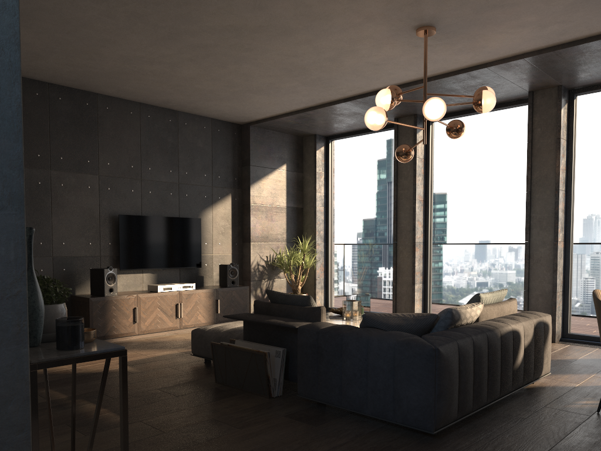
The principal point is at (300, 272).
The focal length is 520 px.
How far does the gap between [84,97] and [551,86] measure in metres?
5.58

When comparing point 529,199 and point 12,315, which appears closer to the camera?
point 12,315

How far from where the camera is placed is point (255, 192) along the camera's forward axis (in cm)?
815

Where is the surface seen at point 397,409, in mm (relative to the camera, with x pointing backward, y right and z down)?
(-3139, 585, 823)

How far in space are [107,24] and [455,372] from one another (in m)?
4.01

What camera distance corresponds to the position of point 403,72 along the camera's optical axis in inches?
225

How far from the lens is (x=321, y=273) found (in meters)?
8.86

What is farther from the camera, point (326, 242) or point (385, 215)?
point (326, 242)

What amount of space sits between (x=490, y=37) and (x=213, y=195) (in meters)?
4.43

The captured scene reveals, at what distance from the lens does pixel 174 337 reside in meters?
6.53

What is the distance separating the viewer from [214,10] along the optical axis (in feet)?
13.8

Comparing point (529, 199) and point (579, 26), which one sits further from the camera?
point (529, 199)

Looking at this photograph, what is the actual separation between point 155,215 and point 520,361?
5.10 meters

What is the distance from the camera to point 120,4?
4108 millimetres

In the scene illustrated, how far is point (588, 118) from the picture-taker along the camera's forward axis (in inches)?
239

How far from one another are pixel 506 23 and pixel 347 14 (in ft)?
4.58

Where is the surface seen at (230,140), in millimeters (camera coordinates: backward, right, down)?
(-8010, -1075, -2045)

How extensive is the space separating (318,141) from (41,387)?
5947 mm

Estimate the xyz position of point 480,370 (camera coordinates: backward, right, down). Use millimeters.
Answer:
(-3343, 1160, 630)

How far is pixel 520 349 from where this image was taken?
3813mm

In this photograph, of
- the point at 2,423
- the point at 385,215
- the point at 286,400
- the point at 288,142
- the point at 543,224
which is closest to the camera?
the point at 2,423

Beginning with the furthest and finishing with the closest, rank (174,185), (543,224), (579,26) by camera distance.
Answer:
(174,185), (543,224), (579,26)

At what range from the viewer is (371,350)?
10.7ft
